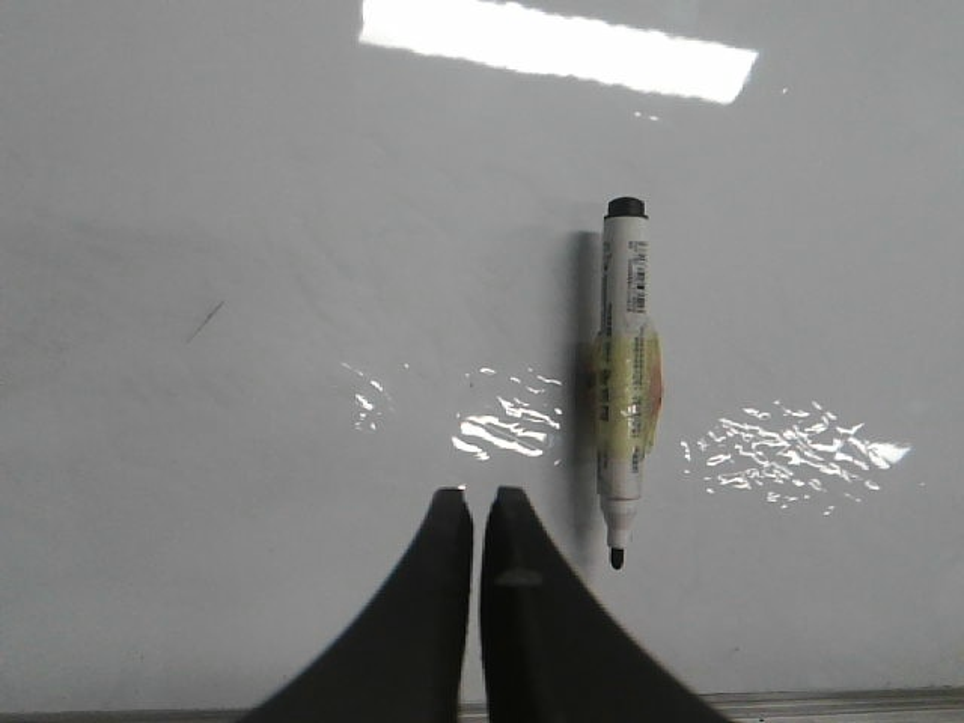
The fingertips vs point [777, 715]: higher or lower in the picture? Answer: higher
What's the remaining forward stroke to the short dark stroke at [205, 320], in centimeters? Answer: 13.9 cm
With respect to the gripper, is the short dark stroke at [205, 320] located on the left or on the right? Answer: left
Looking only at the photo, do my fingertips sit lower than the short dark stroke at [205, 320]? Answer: yes
